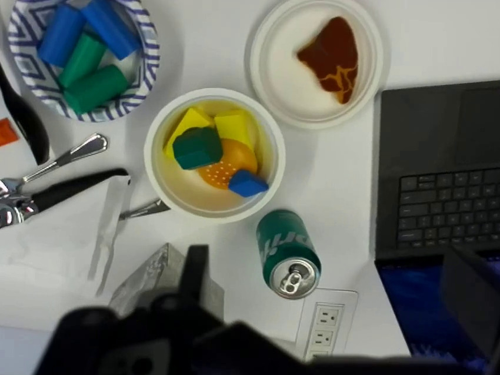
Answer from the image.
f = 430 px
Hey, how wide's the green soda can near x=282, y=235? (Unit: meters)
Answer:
0.063m
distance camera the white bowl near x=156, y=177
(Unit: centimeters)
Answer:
48.6cm
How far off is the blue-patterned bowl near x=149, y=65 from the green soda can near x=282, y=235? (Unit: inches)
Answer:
9.4in
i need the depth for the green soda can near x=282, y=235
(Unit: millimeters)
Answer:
510mm
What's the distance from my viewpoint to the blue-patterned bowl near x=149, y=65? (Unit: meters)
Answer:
0.453m
